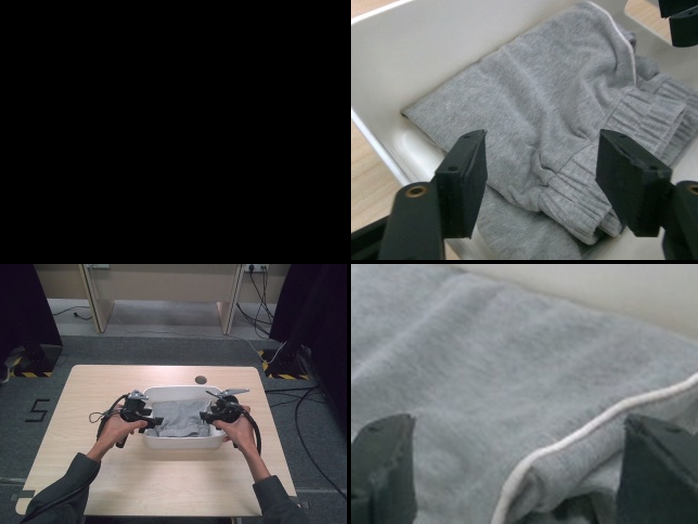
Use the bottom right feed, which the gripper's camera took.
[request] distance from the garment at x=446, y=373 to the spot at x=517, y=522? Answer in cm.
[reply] 7.7
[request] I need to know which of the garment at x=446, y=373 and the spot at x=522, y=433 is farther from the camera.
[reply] garment at x=446, y=373
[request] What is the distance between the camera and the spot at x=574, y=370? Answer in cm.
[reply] 18.7
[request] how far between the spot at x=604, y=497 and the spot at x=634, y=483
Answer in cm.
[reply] 5.7
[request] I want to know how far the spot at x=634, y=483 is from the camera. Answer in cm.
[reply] 9.6
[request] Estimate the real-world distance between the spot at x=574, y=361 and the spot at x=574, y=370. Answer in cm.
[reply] 0.4
